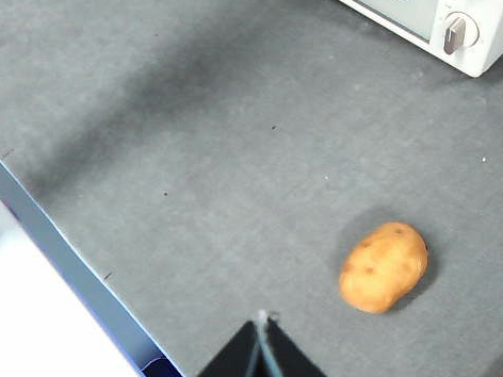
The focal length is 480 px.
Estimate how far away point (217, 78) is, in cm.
58.9
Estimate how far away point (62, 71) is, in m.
0.628
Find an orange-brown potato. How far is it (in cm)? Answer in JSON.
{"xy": [385, 266], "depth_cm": 41.6}
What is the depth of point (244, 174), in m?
0.536
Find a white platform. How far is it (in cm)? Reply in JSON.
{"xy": [15, 355], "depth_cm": 49.6}
